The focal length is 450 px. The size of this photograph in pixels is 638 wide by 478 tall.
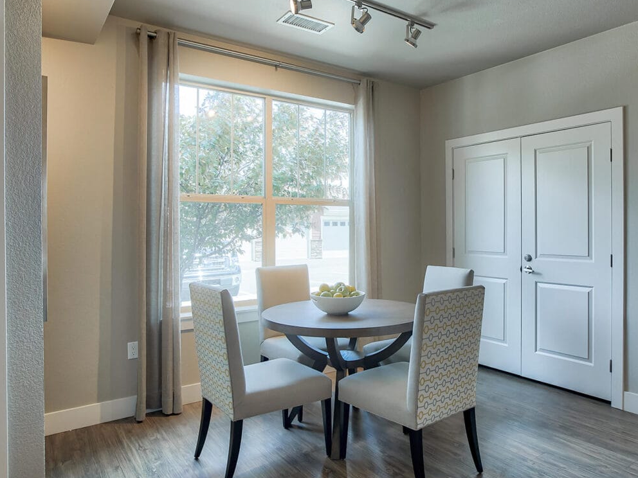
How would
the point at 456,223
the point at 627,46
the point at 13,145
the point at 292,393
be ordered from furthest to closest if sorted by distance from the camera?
the point at 456,223 > the point at 627,46 > the point at 292,393 > the point at 13,145

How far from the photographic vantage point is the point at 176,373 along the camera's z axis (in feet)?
10.4

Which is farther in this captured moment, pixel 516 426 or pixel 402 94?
pixel 402 94

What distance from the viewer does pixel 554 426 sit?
2677 millimetres

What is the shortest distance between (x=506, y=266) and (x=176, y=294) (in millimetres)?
2561

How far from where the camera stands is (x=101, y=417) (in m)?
3.10

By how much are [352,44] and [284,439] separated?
2748 mm

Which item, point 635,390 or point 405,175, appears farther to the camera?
point 405,175

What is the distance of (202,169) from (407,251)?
208cm

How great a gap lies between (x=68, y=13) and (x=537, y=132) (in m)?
3.19

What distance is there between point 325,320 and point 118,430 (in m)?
1.55

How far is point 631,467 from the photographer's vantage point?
84.9 inches

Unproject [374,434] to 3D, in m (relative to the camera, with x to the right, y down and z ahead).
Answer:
(0.34, 1.16, 2.70)

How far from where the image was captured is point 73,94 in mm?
2979

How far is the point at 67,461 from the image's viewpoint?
2.59 meters

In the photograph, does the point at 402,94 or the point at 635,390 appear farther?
the point at 402,94

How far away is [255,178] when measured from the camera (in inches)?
145

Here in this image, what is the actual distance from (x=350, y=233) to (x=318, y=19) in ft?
6.12

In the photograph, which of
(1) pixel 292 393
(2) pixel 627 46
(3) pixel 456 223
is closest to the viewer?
(1) pixel 292 393

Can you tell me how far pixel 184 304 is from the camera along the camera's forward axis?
3.51m

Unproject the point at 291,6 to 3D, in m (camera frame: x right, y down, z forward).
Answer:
(-0.14, -1.29, 2.52)

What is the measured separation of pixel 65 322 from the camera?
3.00 m

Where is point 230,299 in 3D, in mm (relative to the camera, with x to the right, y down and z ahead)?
(-401, 279, 2191)
